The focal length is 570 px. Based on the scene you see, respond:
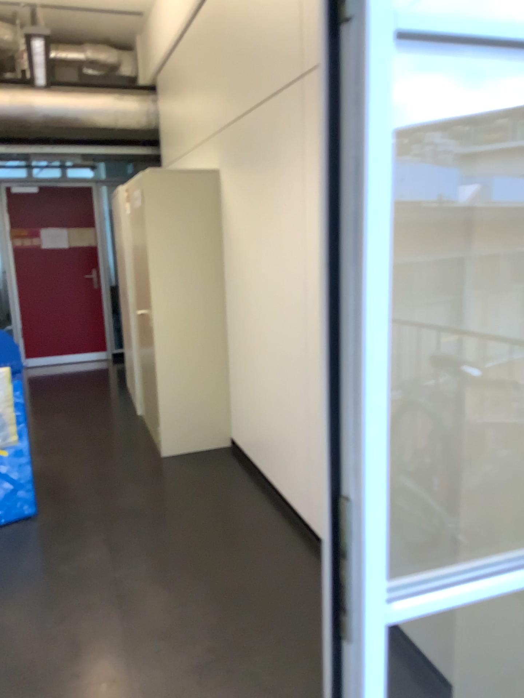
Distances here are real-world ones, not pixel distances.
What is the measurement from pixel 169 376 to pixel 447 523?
2.43m

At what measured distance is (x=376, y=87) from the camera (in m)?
0.68

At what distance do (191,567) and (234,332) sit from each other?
1.68 metres

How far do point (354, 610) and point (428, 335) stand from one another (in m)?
1.10

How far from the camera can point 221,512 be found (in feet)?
10.1

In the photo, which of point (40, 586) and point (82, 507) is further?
point (82, 507)

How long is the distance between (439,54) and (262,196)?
2.14 m

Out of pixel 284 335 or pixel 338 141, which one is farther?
pixel 284 335

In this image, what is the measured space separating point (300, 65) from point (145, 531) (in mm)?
2324

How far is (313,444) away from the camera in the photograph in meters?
2.76

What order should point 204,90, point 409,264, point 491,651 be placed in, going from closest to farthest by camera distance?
1. point 491,651
2. point 409,264
3. point 204,90

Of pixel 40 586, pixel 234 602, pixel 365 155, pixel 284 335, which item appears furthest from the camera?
pixel 284 335

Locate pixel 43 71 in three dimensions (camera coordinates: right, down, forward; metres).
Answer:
(-1.46, -1.82, 3.83)

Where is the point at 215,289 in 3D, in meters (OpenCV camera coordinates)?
(-0.31, -0.36, 3.89)

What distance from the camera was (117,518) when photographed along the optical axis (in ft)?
9.99

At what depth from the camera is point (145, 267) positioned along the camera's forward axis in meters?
3.97

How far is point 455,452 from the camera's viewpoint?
1679mm

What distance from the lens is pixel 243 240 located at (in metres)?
3.47

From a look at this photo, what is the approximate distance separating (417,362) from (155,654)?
1.39 m

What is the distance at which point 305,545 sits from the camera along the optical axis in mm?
2766

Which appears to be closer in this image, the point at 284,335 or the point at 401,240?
the point at 401,240

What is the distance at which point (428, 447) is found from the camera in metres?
1.83

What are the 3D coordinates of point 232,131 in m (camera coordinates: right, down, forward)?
(-0.18, -1.29, 3.48)
